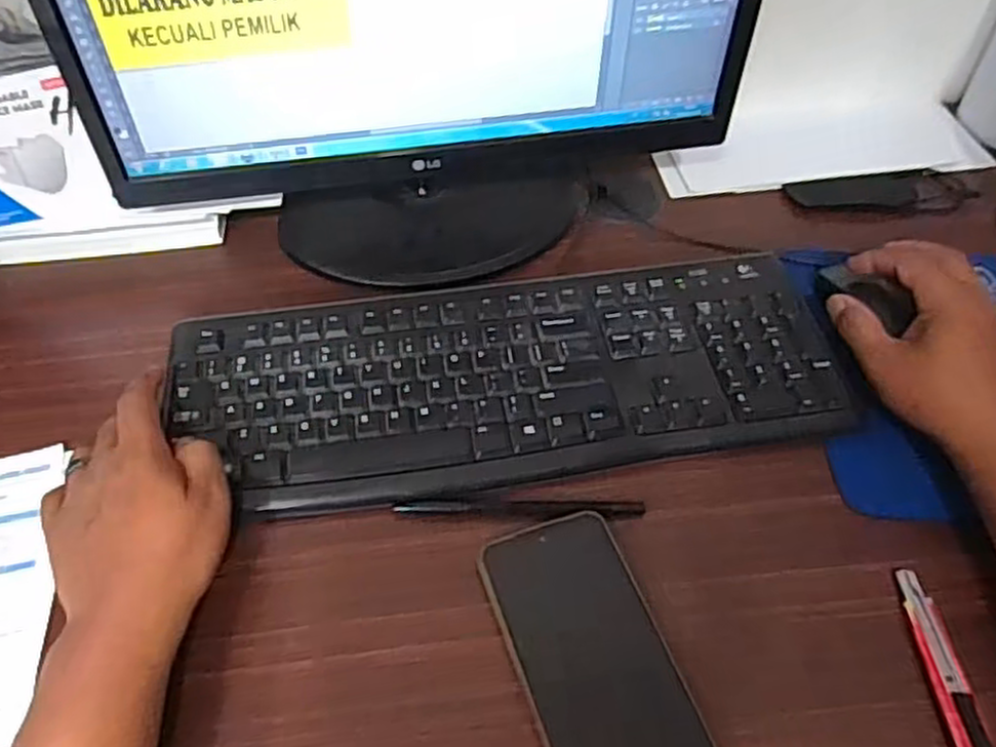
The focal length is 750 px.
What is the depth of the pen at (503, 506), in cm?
44.6
